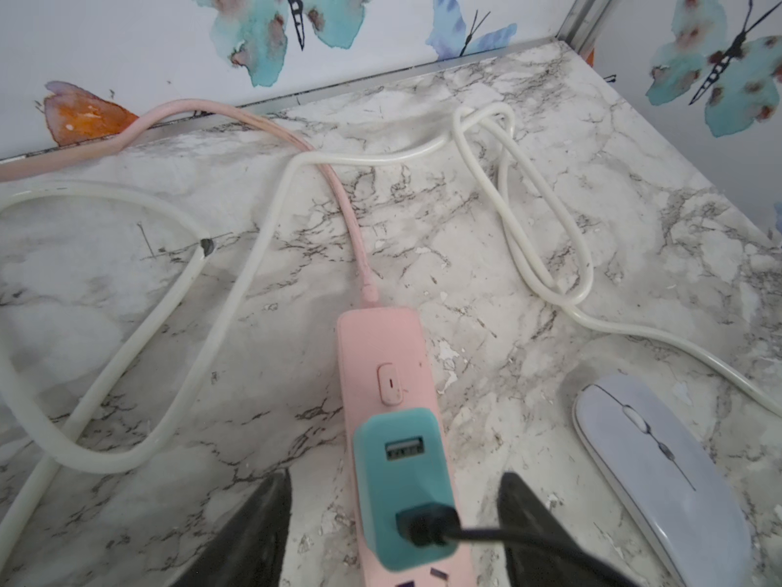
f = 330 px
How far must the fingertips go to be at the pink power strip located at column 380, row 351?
I estimate 7.0 cm.
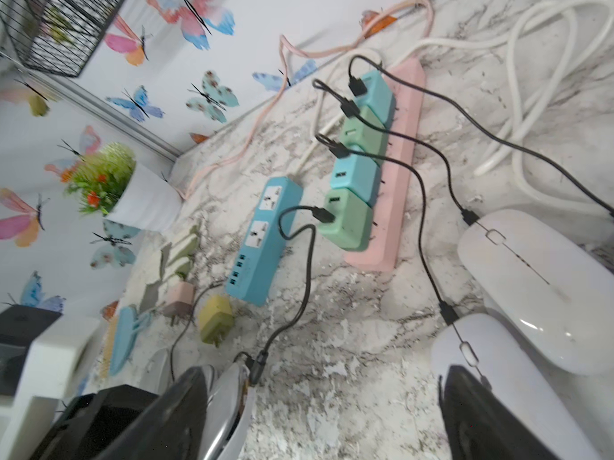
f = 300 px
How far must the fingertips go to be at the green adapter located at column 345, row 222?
I estimate 16.3 cm.
